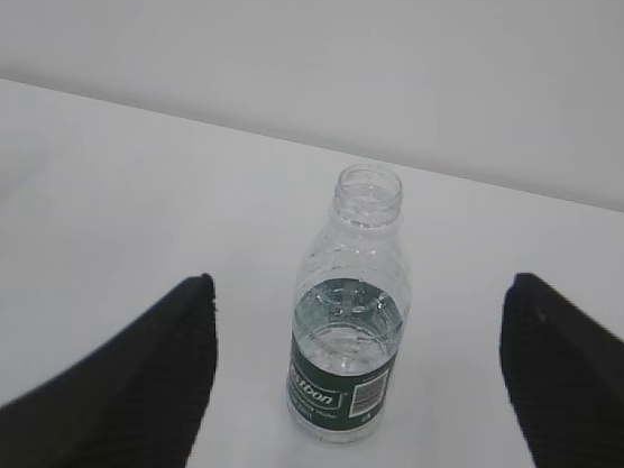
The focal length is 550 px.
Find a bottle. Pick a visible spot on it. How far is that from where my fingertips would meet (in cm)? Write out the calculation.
Where the fingertips would meet: at (356, 294), depth ≈ 12.1 cm
Bottle: at (350, 322), depth ≈ 26.0 cm
Ahead = object depth − fingertip depth = 26.0 − 12.1 = 13.9 cm
Right of the fingertips ≈ -0.4 cm
Down from the fingertips ≈ 4.3 cm
Total distance = √(ahead² + right² + down²) = √(13.9² + (-0.4)² + 4.3²) = 14.6 cm
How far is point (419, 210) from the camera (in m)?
0.514
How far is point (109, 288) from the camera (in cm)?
39.9
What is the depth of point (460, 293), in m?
0.435
